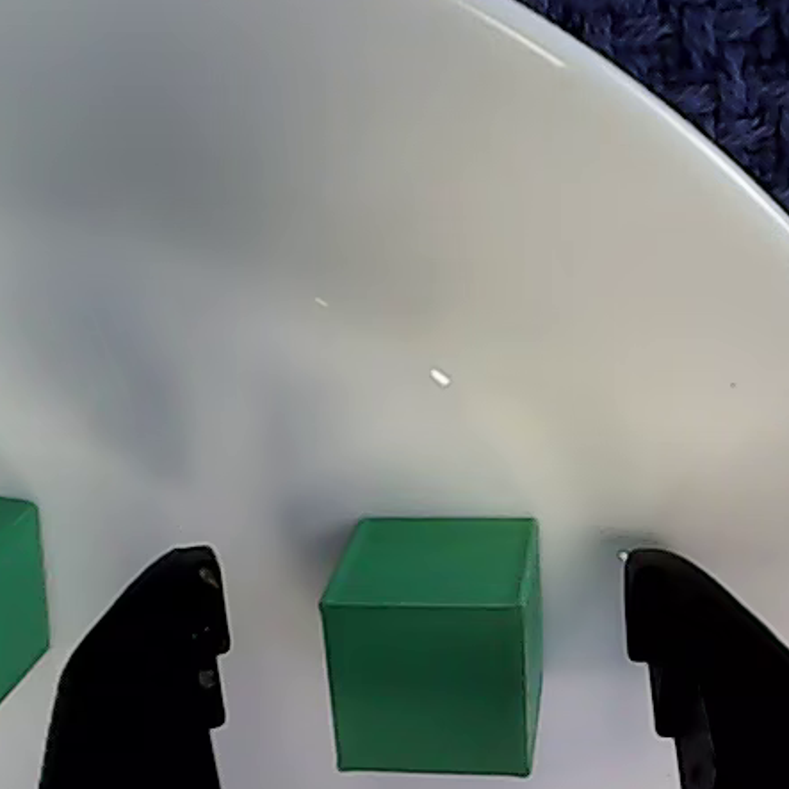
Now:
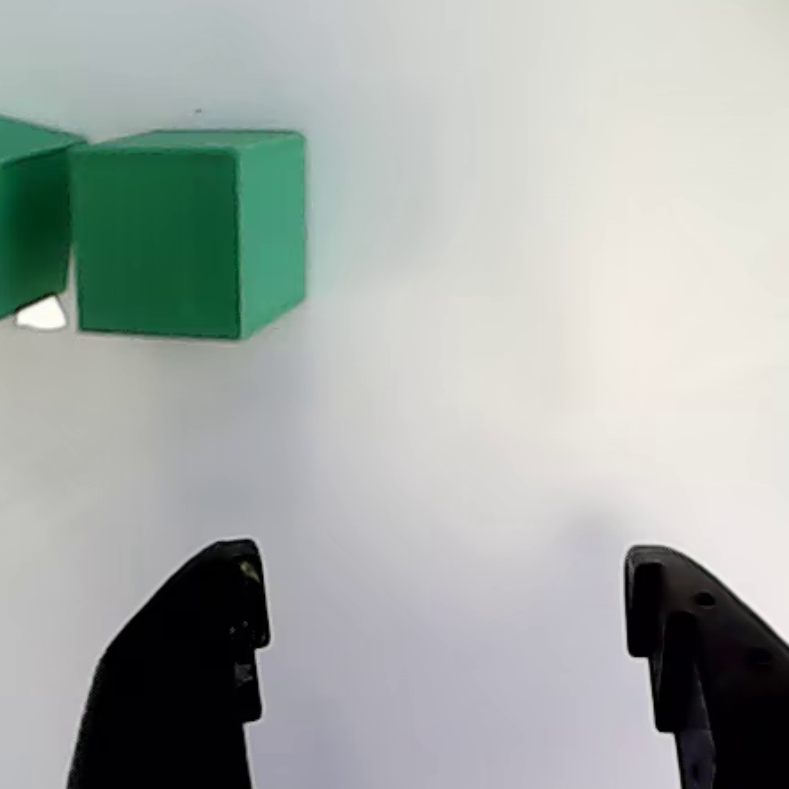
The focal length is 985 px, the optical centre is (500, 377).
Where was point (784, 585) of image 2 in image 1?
out of view
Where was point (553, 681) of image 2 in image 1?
out of view
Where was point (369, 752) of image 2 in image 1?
out of view
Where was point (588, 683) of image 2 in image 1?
out of view
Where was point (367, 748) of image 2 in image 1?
out of view
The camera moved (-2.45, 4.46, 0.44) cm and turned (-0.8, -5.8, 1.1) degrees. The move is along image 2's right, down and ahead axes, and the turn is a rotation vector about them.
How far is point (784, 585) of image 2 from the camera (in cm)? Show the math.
Same point in image 1: out of view, so can't triangulate
Estimated depth ≈ 13.3 cm
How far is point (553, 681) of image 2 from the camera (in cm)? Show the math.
Same point in image 1: out of view, so can't triangulate
Estimated depth ≈ 14.5 cm
